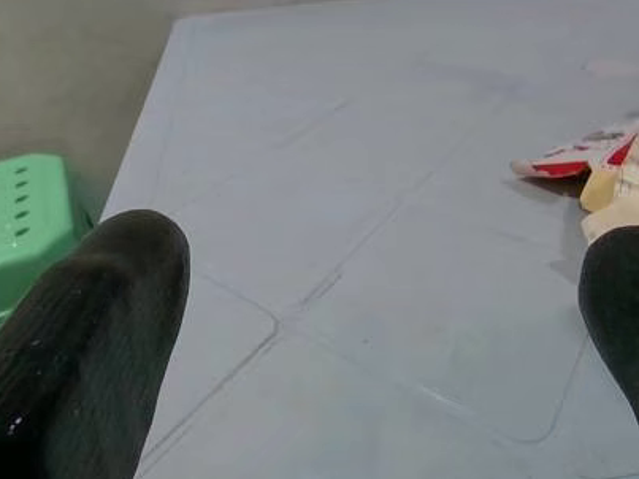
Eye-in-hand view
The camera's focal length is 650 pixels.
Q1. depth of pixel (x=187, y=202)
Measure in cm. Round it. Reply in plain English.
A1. It's 38 centimeters away.

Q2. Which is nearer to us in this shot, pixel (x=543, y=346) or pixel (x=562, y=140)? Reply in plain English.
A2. Pixel (x=543, y=346) is nearer.

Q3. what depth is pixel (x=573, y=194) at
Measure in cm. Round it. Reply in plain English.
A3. I'd estimate 35 centimeters.

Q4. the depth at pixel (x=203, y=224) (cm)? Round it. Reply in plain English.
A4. I'd estimate 36 centimeters.

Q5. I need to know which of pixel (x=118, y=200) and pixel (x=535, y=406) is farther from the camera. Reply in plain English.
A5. Pixel (x=118, y=200), I'd say.

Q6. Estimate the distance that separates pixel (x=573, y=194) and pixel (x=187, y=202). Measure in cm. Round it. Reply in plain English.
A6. Close to 22 centimeters.

